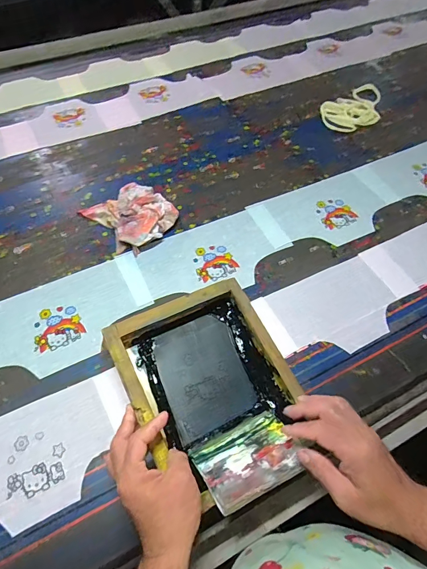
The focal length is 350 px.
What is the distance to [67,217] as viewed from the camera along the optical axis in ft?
2.325

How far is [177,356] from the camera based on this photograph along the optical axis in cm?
54.4

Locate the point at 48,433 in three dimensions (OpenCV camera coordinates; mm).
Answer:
(-235, 213, 495)

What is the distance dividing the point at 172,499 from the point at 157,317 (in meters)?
0.251

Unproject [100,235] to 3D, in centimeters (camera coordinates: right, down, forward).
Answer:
(-22.2, -9.6, 68.9)

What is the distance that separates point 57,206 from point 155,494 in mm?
582

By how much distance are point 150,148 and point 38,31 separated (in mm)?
1152

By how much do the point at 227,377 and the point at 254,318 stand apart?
100mm

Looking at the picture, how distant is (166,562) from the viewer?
13.73 inches

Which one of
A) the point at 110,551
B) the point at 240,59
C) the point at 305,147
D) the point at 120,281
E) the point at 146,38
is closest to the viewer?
the point at 110,551

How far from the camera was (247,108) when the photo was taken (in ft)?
3.052

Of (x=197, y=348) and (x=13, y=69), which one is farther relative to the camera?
(x=13, y=69)

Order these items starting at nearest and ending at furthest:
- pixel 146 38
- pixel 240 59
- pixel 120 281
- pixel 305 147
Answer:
1. pixel 120 281
2. pixel 305 147
3. pixel 240 59
4. pixel 146 38

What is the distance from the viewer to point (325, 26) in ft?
3.779

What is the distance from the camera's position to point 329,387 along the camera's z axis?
56.8cm

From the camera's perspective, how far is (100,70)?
3.208 ft

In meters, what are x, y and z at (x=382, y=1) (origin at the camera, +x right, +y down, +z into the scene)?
(0.592, -0.995, 1.262)

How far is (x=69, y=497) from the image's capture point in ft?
1.498

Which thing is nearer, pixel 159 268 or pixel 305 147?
pixel 159 268

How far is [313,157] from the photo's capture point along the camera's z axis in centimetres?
83.9

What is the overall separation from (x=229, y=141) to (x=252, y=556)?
0.785m

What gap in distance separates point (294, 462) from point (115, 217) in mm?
519

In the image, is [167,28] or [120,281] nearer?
[120,281]
